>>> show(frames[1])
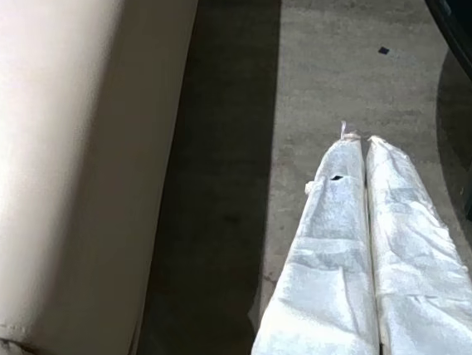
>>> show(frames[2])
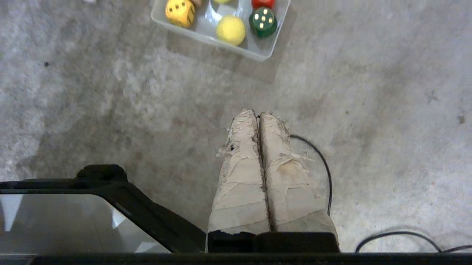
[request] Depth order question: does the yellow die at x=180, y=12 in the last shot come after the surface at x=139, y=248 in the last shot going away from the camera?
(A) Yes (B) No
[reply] A
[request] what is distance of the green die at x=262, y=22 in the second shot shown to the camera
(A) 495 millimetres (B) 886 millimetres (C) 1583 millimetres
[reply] A
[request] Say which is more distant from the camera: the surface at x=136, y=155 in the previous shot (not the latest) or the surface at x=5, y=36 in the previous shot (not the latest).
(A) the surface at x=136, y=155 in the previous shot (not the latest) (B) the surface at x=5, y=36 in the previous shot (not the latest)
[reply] A
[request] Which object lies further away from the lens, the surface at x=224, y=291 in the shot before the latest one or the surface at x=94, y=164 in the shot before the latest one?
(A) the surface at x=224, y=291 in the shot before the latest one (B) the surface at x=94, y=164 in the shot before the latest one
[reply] A
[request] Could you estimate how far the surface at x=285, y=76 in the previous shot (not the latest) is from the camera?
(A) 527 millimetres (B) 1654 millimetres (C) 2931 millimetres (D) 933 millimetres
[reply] D
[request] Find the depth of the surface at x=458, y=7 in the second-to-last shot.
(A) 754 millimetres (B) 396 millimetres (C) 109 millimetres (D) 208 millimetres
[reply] B
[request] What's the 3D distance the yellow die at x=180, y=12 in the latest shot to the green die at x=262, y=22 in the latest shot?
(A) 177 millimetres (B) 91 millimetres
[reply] A
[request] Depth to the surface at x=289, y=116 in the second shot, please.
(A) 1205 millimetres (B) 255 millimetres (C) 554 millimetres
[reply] C
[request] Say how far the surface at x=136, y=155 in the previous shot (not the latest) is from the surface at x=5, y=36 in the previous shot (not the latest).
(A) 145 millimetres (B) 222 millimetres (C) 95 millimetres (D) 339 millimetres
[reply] A
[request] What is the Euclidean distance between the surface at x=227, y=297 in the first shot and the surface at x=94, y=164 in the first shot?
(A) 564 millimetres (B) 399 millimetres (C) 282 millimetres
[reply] B
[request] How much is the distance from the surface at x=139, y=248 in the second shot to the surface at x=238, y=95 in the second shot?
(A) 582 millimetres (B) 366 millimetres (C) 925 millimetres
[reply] B
